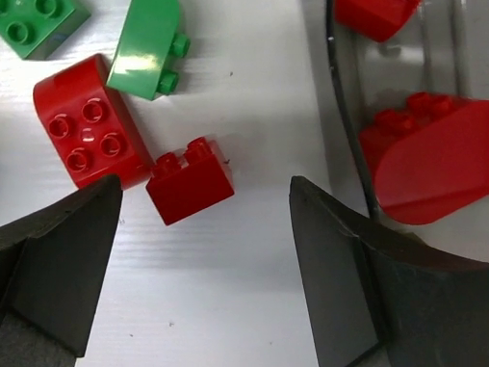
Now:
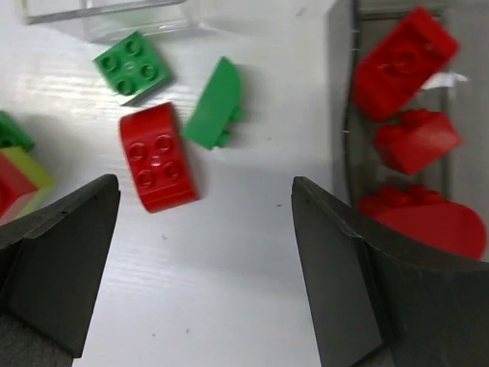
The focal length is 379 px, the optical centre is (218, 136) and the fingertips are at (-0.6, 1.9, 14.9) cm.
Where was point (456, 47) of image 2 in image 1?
out of view
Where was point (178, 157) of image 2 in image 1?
[117, 125]
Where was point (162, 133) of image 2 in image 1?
[90, 97]
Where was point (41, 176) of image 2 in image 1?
out of view
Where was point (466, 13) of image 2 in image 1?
out of view
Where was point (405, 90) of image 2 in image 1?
out of view
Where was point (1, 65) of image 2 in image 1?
out of view
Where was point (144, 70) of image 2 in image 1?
[42, 4]
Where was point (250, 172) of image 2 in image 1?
[214, 123]
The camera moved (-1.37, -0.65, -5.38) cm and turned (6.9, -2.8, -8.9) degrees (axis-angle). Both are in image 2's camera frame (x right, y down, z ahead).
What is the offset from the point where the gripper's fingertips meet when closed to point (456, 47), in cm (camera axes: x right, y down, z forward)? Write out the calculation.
Same point in image 1: out of view, so can't triangulate
Depth by eye ≈ 19.7 cm
Right of the camera ≈ 12.6 cm
Down from the camera ≈ -4.7 cm
From the fingertips = (right, down, depth) − fingertips = (12.6, -4.7, 19.7) − (-0.6, 1.9, 14.9) = (13.2, -6.6, 4.8) cm
Between the fingers? no
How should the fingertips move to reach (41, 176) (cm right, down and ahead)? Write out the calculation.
Same point in image 1: out of view, so can't triangulate
Depth by eye ≈ 21.3 cm
Right of the camera = (x − centre x) × depth / focal length = (41 − 218) × 21.3 / 379 = -9.9 cm
Down from the camera = (y − centre y) × depth / focal length = (176 − 136) × 21.3 / 379 = 2.2 cm
From the fingertips = (right, down, depth) − fingertips = (-9.9, 2.2, 21.3) − (-0.6, 1.9, 14.9) = (-9.3, 0.3, 6.4) cm
Between the fingers? no
